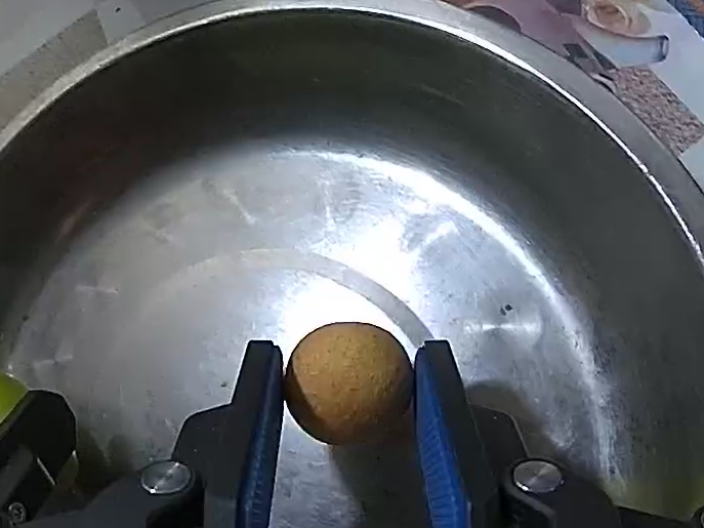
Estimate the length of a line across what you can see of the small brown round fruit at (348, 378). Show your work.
True span ≈ 2.3 cm
Opposite edges: (348, 323), (348, 443)
Span in pixels = 443 - 323 = 120 px
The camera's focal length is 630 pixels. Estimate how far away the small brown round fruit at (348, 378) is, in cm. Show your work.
Distance = focal length * true span / span in pixels = 630 * 2.3 / 120 = 12.1 cm
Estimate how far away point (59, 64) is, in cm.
23.1
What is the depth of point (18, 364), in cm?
17.8
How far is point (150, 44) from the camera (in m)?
0.168
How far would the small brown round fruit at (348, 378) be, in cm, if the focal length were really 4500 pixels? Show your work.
Distance = focal length * true span / span in pixels = 4500 * 2.3 / 120 = 86.2 cm
